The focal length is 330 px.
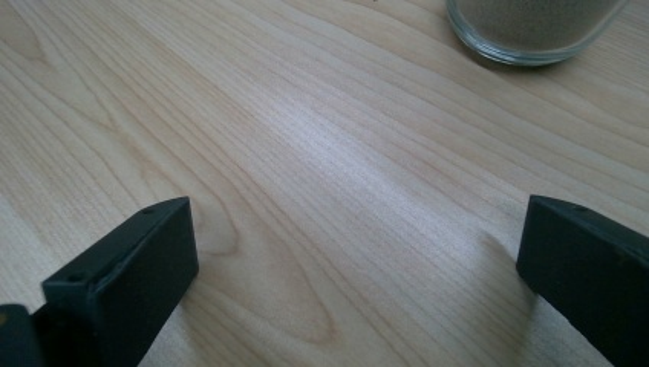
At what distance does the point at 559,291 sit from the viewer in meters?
0.07

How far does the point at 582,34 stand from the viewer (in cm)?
11.6

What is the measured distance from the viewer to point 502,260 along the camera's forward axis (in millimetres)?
101

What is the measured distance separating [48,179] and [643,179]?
203mm

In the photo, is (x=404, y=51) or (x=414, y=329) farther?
(x=404, y=51)

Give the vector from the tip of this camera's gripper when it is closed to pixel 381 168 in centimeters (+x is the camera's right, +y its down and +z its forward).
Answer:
(1.1, -1.1, 0.2)

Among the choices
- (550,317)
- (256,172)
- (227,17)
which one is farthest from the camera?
(227,17)

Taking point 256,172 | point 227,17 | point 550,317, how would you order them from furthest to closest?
point 227,17, point 256,172, point 550,317

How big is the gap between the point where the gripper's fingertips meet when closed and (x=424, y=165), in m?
0.03

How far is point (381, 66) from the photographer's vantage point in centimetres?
13.6

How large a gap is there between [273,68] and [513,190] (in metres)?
0.10

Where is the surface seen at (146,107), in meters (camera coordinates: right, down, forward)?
(-0.068, -0.029, 0.126)

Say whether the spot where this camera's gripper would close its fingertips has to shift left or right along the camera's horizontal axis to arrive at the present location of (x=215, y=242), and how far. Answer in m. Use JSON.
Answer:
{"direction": "left", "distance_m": 0.043}

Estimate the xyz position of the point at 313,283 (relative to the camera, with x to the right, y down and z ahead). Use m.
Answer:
(-0.003, 0.030, 0.098)

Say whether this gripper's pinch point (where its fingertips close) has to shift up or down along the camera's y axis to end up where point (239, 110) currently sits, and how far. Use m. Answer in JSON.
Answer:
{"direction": "up", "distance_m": 0.034}

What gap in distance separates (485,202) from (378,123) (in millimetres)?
46

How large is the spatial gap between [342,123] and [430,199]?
1.65 inches

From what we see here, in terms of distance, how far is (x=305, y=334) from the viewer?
92mm

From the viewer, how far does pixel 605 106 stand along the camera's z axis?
126 millimetres

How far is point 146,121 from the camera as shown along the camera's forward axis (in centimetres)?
12.4

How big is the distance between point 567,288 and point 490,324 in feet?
0.10

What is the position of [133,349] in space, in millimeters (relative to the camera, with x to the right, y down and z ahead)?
(-34, 30, 59)

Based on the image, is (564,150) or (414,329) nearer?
(414,329)

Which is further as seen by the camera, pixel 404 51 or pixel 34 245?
pixel 404 51

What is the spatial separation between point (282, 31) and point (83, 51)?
8.5 cm

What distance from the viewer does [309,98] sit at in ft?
0.42

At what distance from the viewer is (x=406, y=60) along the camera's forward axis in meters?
0.14
